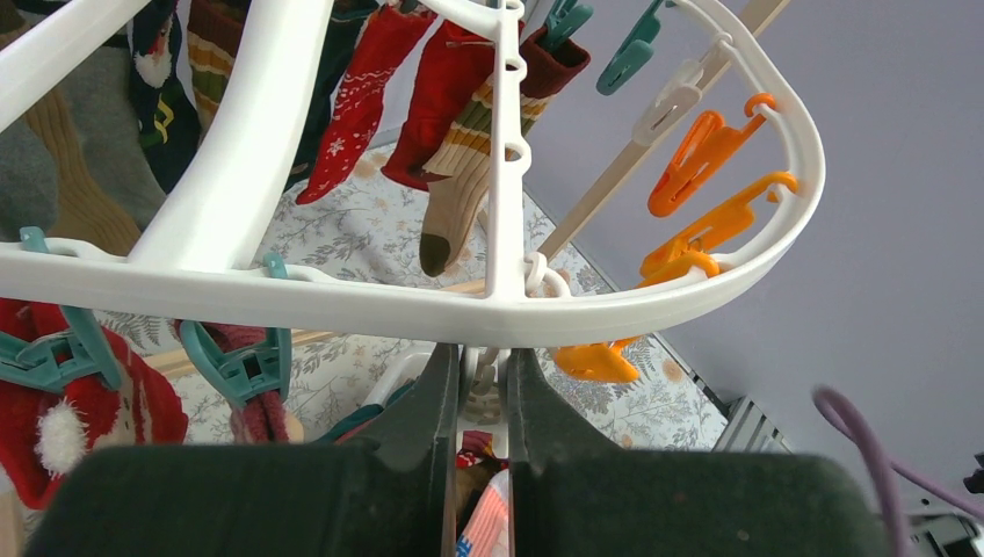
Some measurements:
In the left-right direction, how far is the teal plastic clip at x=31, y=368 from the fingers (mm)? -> left by 120 mm
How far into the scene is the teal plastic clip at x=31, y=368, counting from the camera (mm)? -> approx. 130 mm
